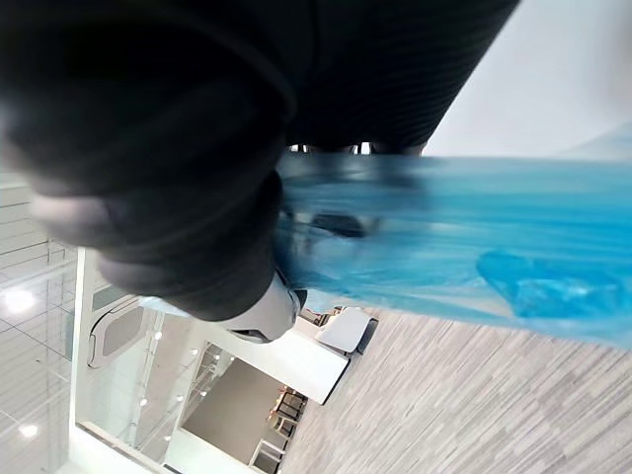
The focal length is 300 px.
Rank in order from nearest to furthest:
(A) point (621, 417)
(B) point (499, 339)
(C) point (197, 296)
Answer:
(C) point (197, 296), (A) point (621, 417), (B) point (499, 339)

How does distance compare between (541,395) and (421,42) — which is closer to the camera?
(421,42)

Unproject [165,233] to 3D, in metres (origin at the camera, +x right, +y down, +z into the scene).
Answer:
(-0.025, -0.003, 0.052)

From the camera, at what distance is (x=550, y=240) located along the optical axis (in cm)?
7.5

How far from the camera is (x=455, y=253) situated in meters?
0.084

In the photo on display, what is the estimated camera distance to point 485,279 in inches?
3.27

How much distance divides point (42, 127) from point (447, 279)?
0.318 ft

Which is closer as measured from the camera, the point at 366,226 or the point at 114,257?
the point at 114,257

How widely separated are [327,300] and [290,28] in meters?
0.089

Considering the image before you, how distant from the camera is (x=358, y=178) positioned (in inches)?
3.38

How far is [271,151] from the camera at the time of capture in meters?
0.052

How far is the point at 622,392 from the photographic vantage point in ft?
2.465

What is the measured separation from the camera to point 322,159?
8.7 cm

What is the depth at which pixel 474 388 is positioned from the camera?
1.326 metres

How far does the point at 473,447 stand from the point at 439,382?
18.42 inches

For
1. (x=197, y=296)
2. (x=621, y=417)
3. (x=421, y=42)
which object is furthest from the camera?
(x=621, y=417)

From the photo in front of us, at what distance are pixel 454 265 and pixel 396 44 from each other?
0.060 meters

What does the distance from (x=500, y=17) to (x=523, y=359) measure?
1430mm

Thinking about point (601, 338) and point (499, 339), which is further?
point (499, 339)

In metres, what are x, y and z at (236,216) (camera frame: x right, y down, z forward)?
(-0.015, -0.007, 0.061)

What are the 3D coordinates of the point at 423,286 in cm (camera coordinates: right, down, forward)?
(3.8, 1.2, 9.8)

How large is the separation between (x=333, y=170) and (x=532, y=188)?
0.051m

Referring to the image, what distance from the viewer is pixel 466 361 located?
148.7 cm
